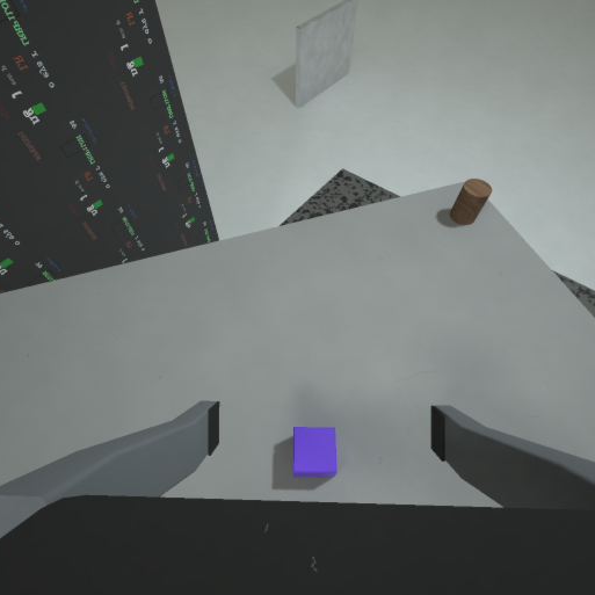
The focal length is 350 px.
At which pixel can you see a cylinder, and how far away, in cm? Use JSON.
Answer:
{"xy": [470, 201], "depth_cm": 38.1}

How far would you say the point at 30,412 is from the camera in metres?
0.289

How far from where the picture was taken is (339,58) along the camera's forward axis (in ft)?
6.706

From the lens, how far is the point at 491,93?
2096mm

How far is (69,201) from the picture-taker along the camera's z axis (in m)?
0.536

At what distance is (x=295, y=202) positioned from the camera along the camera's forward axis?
1.582 m

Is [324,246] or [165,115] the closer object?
[324,246]

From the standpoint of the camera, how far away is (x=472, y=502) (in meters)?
0.255

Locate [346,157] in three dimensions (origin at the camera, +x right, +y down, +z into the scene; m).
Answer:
(0.242, -0.696, 1.760)

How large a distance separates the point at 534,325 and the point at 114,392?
0.390m

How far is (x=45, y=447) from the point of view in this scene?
27.4 cm

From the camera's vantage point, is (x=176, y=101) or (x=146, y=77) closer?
(x=146, y=77)

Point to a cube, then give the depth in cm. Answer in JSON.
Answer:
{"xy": [314, 452], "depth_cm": 24.5}

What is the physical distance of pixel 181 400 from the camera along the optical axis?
295 mm

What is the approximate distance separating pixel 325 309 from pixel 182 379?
0.147 meters

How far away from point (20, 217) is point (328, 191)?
430 mm

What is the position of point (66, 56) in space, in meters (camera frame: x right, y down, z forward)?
(-0.286, -0.298, 0.442)

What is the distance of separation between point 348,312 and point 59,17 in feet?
1.569

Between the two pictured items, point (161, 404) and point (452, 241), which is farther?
point (452, 241)
